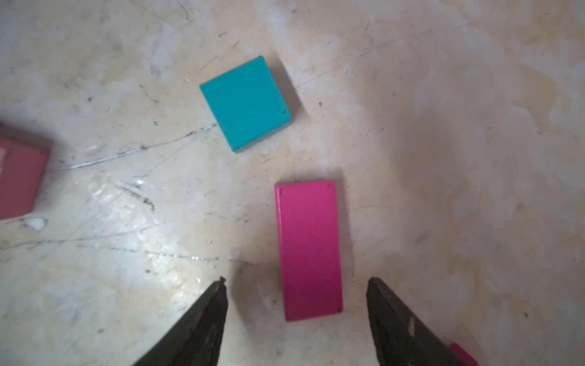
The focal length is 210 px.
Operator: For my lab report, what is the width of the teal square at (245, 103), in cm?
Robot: approximately 3.0 cm
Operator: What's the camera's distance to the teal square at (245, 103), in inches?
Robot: approximately 3.5 in
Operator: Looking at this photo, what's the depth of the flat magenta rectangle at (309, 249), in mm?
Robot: approximately 95 mm
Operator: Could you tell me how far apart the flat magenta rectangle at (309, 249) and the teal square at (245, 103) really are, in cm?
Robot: approximately 6.8 cm
